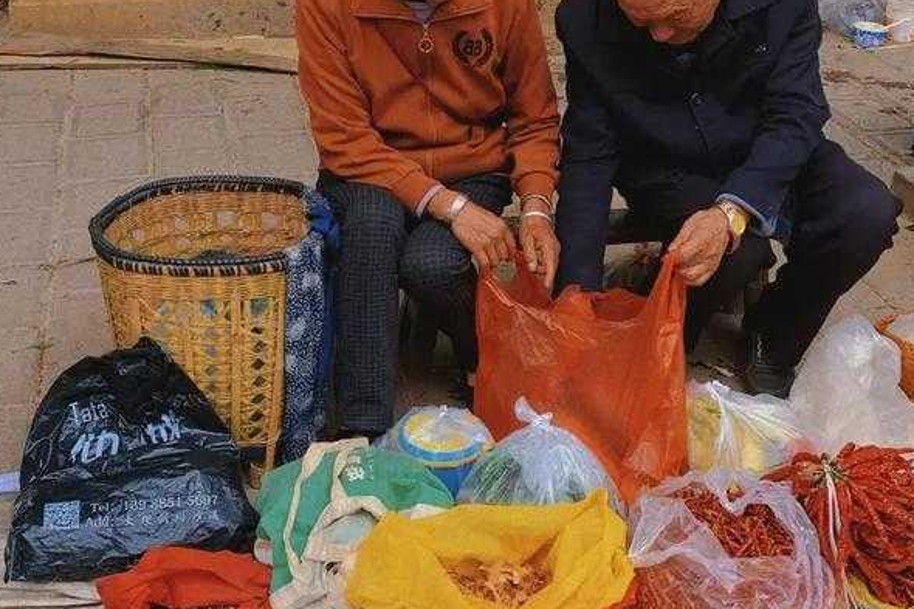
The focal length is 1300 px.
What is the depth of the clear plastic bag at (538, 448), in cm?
232.8
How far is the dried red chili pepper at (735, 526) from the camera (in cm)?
220.3
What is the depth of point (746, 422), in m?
2.52
